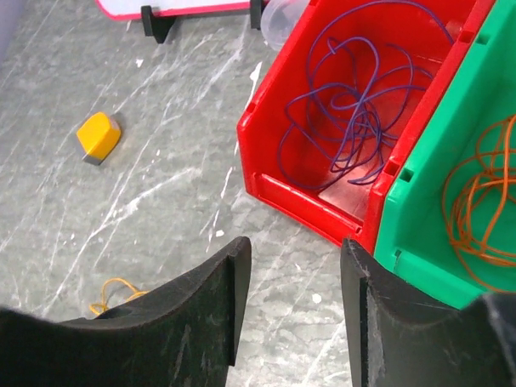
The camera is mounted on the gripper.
In camera coordinates, the small yellow block at (99, 132) has a depth of 41 centimetres.
The breadth of the small yellow block at (99, 132) is about 5 centimetres.
